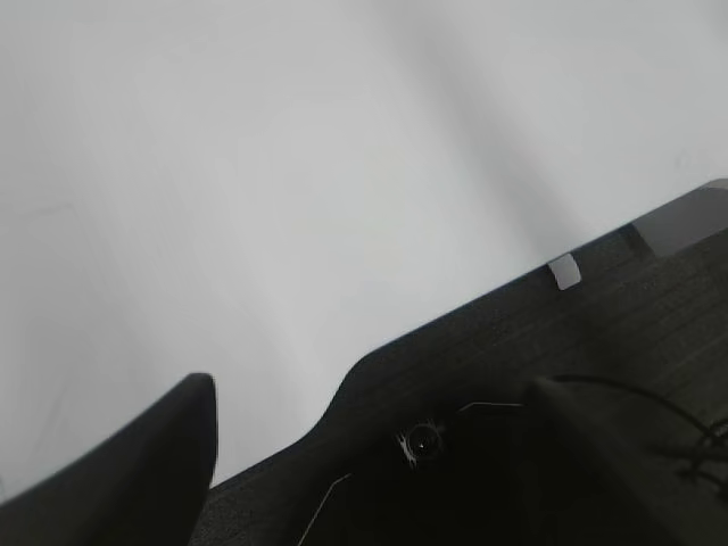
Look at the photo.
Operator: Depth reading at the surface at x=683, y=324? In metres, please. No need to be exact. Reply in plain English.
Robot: Looks like 1.21 m.
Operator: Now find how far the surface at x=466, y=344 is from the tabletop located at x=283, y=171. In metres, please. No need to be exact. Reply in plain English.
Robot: ~0.83 m
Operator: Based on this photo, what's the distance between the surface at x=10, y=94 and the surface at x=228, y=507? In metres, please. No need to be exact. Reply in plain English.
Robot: Estimated: 0.79 m.
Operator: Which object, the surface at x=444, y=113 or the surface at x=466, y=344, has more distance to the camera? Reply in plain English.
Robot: It's the surface at x=466, y=344.
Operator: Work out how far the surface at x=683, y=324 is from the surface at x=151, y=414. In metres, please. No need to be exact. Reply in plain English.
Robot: Close to 1.33 m.
